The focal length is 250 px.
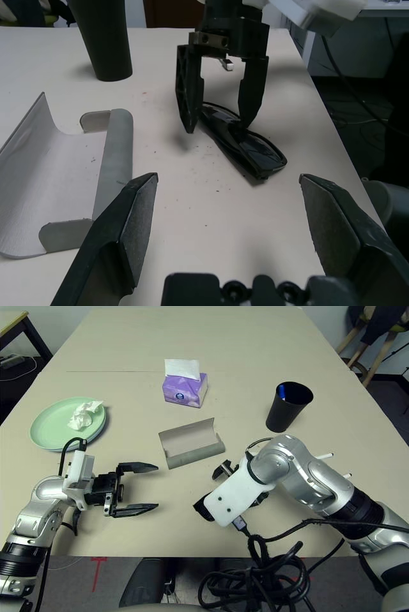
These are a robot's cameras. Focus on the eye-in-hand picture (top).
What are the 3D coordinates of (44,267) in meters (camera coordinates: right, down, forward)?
(-0.102, 0.074, 0.159)

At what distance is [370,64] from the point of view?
1761mm

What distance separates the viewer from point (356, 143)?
135.9cm

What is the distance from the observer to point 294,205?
0.634ft

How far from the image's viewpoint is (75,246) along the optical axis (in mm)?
165

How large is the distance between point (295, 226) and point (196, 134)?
139 mm

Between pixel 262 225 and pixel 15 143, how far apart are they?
0.192m

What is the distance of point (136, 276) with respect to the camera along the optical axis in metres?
0.085

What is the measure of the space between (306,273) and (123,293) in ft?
0.378

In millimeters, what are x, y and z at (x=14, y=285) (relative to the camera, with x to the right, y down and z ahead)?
(-115, 81, 151)

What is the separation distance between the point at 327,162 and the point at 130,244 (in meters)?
0.203

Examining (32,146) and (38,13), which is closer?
(32,146)

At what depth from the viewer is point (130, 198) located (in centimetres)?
9.0

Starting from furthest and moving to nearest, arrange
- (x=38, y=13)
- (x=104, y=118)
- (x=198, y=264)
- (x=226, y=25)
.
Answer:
(x=38, y=13) > (x=104, y=118) > (x=226, y=25) > (x=198, y=264)

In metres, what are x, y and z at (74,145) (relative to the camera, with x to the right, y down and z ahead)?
(-0.135, -0.008, 0.261)

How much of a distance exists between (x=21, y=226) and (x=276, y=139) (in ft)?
0.745

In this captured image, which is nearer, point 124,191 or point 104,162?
point 124,191

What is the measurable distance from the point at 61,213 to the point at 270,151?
17.9 centimetres

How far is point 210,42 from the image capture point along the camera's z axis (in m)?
0.199

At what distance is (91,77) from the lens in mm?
421

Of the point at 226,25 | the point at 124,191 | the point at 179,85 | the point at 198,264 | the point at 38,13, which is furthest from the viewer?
the point at 38,13

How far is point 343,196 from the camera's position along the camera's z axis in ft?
0.292

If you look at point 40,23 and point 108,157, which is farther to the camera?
point 40,23
